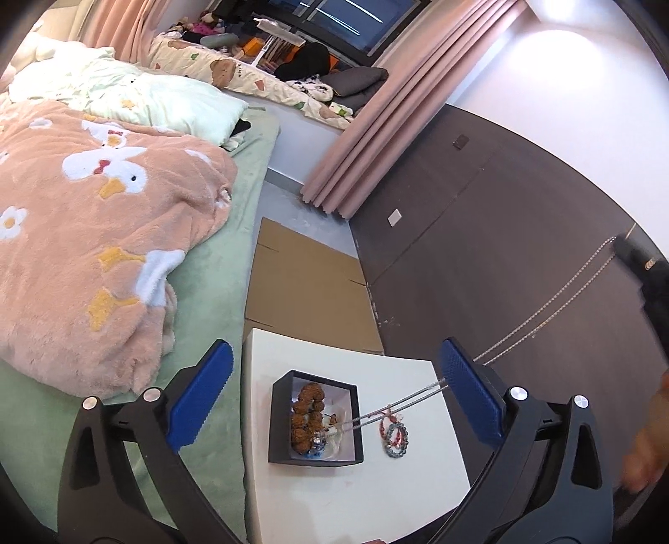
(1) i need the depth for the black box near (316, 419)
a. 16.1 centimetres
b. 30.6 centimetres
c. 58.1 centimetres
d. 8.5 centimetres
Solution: b. 30.6 centimetres
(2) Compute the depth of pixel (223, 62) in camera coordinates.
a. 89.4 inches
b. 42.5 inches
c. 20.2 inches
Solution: b. 42.5 inches
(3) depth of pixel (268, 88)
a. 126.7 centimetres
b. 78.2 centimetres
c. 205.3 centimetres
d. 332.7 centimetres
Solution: a. 126.7 centimetres
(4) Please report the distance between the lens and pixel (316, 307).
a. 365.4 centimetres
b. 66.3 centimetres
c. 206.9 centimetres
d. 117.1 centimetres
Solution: d. 117.1 centimetres
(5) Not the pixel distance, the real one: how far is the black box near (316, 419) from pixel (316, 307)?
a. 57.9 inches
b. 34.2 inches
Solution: b. 34.2 inches
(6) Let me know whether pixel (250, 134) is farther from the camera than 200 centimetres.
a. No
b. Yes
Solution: a. No
